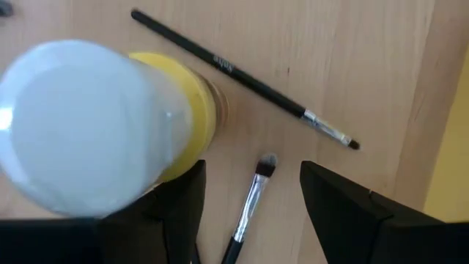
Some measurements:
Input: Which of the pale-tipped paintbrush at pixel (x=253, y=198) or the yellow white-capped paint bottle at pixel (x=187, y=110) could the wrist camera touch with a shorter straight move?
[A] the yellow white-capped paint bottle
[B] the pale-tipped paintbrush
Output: A
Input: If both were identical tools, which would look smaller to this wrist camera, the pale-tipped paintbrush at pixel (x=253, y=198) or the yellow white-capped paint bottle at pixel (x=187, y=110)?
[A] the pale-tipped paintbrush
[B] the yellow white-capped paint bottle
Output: A
